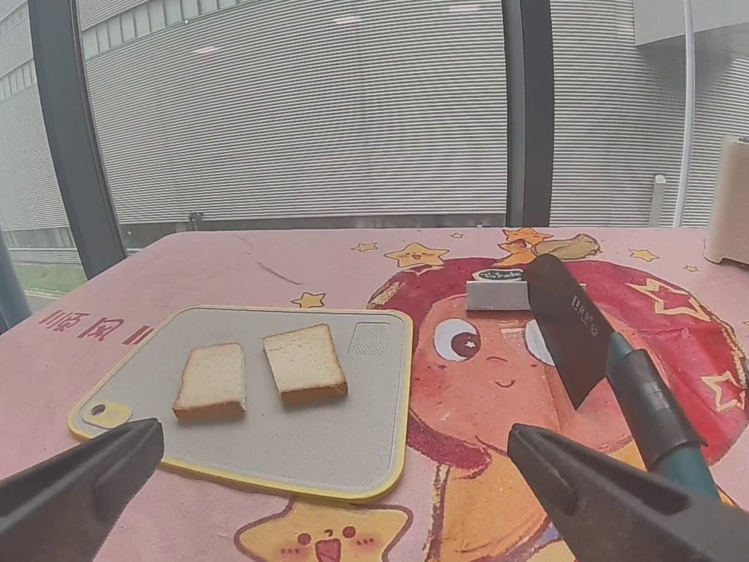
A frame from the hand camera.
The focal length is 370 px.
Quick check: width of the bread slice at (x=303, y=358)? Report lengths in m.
0.049m.
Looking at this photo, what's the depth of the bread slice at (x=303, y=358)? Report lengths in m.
0.276m.
